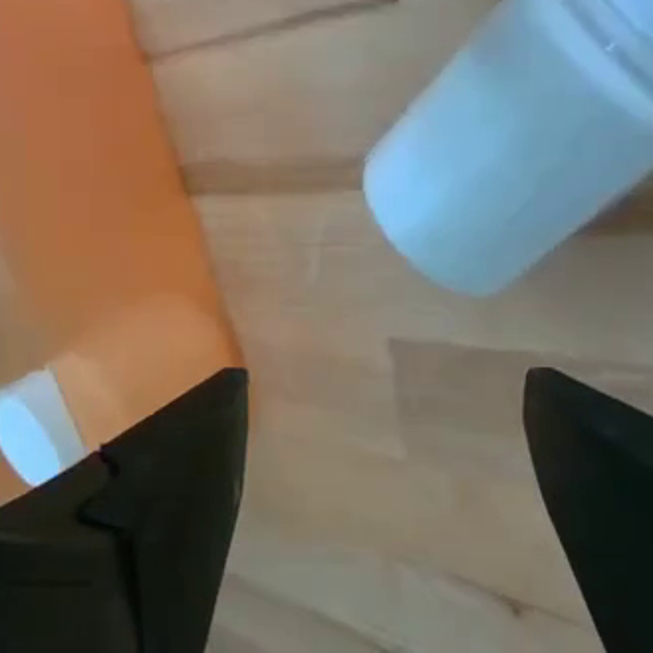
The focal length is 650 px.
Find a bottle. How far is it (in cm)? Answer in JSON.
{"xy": [628, 34], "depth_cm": 9.5}
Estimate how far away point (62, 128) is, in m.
0.189
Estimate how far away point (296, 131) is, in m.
0.180
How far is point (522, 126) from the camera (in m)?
0.108
